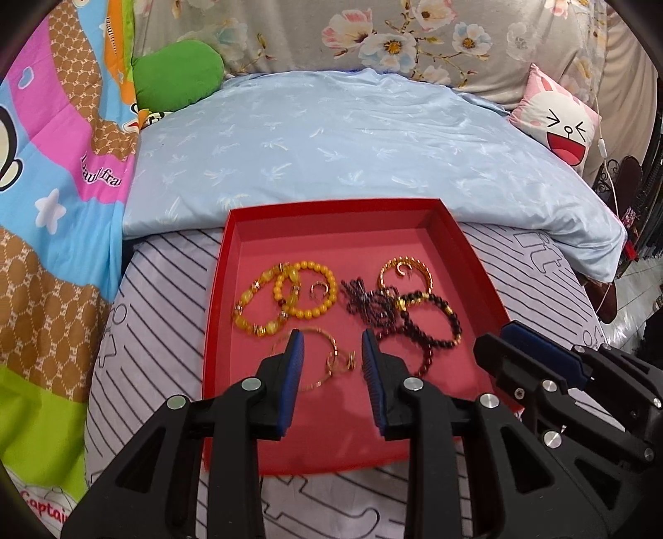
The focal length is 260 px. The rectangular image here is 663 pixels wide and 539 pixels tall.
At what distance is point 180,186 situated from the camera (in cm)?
28.8

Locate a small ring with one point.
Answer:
[318,289]

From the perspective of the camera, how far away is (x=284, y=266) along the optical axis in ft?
0.819

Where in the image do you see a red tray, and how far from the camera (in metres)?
(215,299), 0.188 metres

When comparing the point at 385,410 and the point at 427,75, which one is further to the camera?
the point at 427,75

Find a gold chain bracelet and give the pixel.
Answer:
[408,269]

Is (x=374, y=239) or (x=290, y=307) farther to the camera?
(x=374, y=239)

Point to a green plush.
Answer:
(178, 74)

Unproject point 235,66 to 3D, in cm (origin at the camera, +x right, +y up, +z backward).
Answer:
(-35.6, 75.2, -66.7)

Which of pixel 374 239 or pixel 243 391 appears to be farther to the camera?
pixel 374 239

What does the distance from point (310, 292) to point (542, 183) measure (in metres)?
0.539

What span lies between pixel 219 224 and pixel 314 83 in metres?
0.665

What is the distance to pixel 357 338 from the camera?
217 mm

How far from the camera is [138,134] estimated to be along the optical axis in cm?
36.4

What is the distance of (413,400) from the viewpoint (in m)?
0.069

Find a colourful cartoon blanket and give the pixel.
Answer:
(49, 207)

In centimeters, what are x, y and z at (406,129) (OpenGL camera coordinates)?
(15.0, 27.8, -43.8)

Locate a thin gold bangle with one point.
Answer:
[321,360]

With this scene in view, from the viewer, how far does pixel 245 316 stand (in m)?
0.225

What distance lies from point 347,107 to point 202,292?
51.4cm

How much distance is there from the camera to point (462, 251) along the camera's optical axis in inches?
9.38

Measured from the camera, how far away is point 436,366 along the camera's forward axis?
199 millimetres

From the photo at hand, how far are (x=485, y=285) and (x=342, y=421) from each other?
0.172 m
